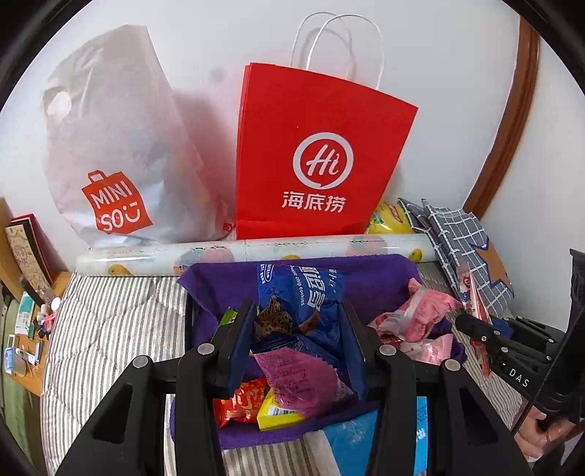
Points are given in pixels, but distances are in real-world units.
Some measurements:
[INFO] direct distance the spot at (465, 201)–the spot at (396, 321): 0.61 metres
[INFO] the spot at (297, 141) range from camera: 0.26 metres
[INFO] the spot at (437, 86) z-depth: 0.31 metres
[INFO] distance between the spot at (437, 86) and the spot at (297, 141): 0.36 metres
[INFO] the spot at (285, 386) → the spot at (200, 275) length: 0.17 metres
[INFO] the spot at (213, 152) depth value: 0.34 metres
[INFO] the spot at (285, 386) camera depth: 0.16 metres
